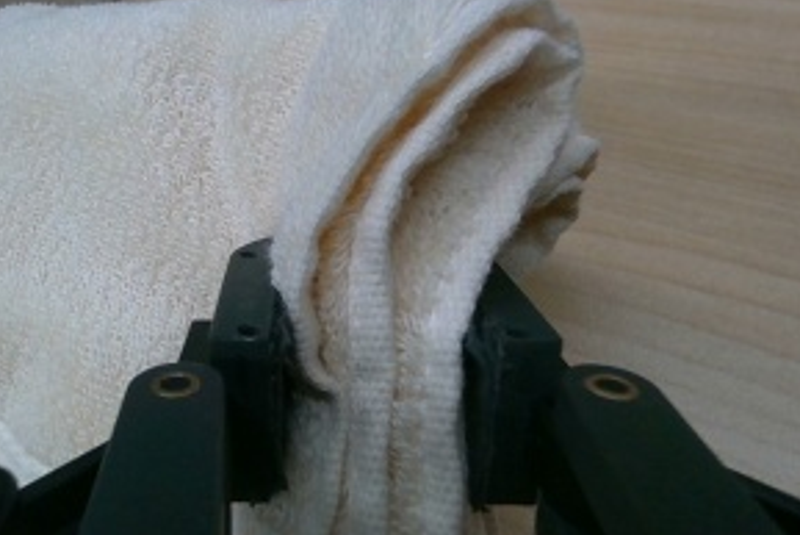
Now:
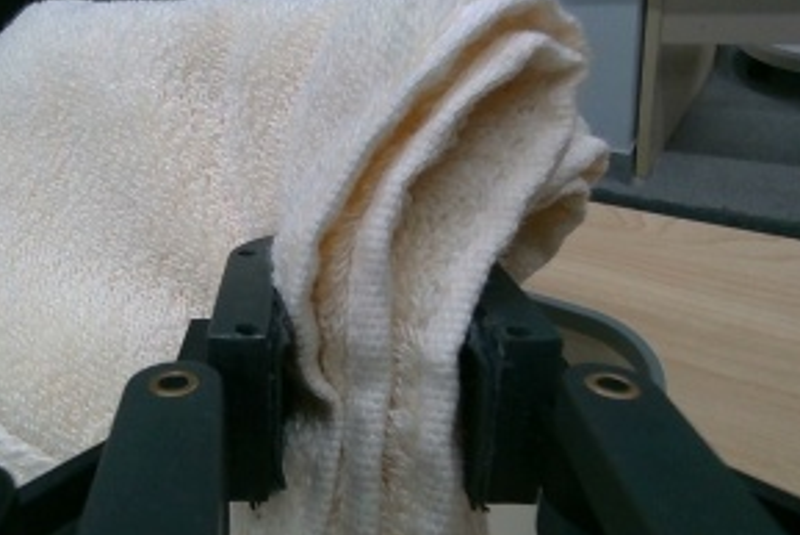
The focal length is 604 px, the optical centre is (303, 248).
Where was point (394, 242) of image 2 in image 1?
moved
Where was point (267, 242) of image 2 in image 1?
moved
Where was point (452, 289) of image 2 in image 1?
moved
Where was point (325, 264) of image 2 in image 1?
moved
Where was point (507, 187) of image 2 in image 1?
moved
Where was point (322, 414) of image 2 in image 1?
moved
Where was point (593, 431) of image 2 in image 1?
on the gripper
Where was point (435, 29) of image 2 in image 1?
moved
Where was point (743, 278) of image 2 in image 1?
out of view
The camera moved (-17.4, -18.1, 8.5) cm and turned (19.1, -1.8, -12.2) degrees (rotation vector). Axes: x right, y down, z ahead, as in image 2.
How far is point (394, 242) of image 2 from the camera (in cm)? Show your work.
Match in image 1: it moved, so can't triangulate
Depth by eye ≈ 8.1 cm
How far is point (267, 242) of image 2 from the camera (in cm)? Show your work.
Match in image 1: it moved, so can't triangulate
Depth by eye ≈ 9.2 cm
